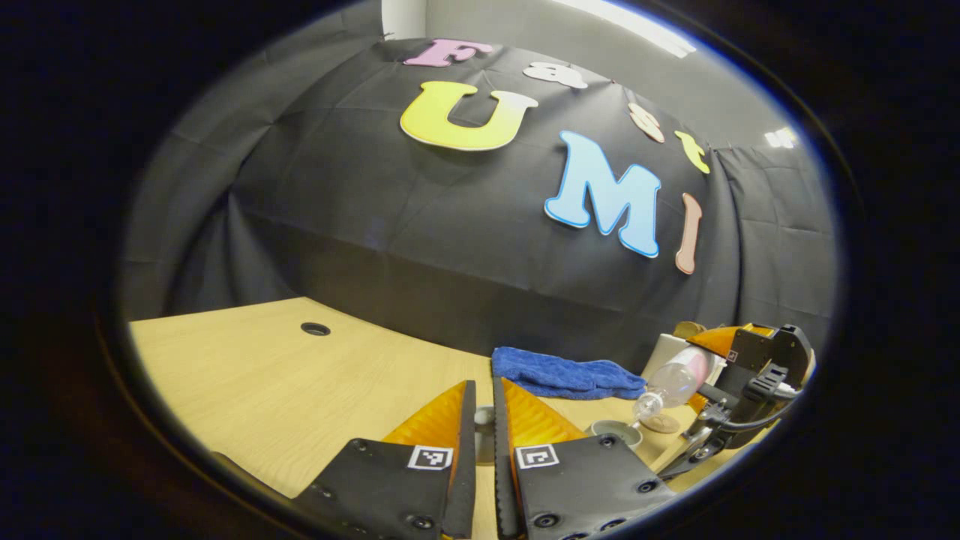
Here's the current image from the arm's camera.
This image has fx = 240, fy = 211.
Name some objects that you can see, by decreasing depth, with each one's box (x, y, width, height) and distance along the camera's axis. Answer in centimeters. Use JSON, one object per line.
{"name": "blue letter M", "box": [544, 130, 117, 128], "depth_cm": 54.7}
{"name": "yellow letter U", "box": [400, 81, 138, 70], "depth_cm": 47.8}
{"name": "blue towel", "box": [492, 347, 154, 53], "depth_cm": 39.2}

